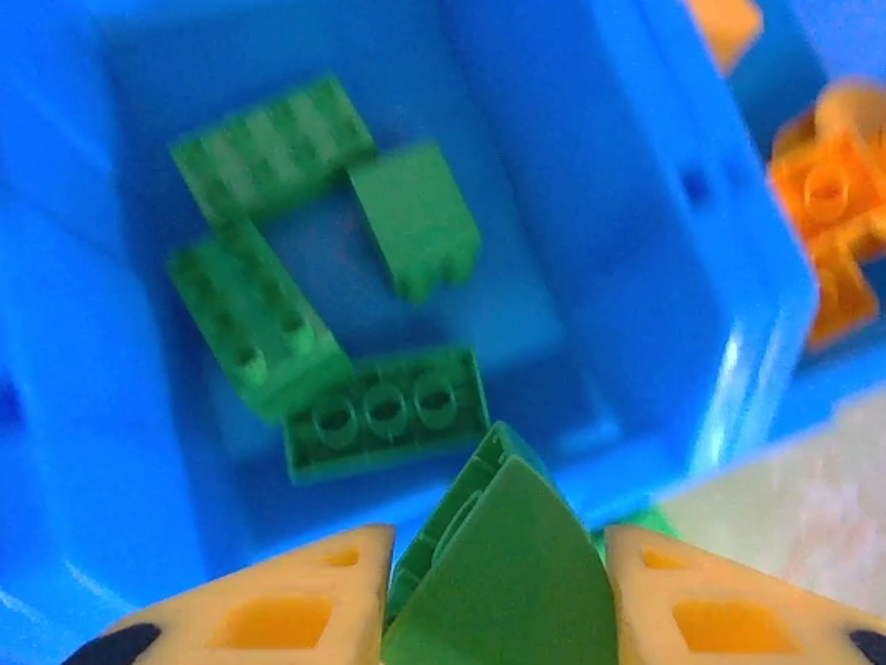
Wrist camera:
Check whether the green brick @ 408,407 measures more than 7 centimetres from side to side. No
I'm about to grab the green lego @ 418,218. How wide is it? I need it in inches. 1.2 inches
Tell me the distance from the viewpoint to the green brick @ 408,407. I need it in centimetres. 21.1 centimetres
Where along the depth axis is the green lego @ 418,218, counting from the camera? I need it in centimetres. 21.4 centimetres
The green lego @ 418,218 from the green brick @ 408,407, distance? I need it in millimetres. 62 millimetres
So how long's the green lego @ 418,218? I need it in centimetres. 4.4 centimetres
